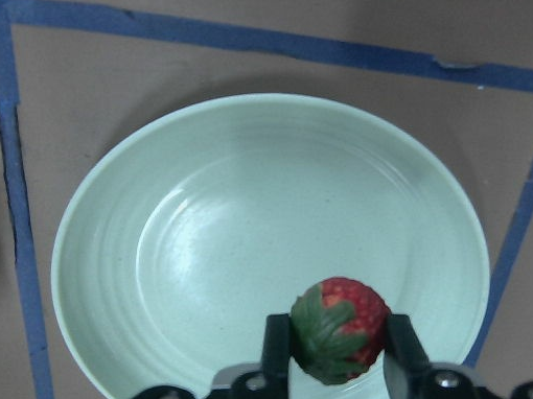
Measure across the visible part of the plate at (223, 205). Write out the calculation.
Actual size ≈ 18.2 cm
Opposite edges: (52, 270), (474, 211)
Size in the image = √((474 - 52)² + (270 - 211)²) = 426 px
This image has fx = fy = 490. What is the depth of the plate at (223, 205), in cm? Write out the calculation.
Distance = focal length × actual size / size in the image = 490 × 18.2 / 426 = 20.9 cm
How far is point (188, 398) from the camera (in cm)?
10.8
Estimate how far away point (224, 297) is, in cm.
24.2
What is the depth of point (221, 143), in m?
0.200
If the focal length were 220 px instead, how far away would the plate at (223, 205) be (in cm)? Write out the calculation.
Distance = focal length × actual size / size in the image = 220 × 18.2 / 426 = 9.4 cm
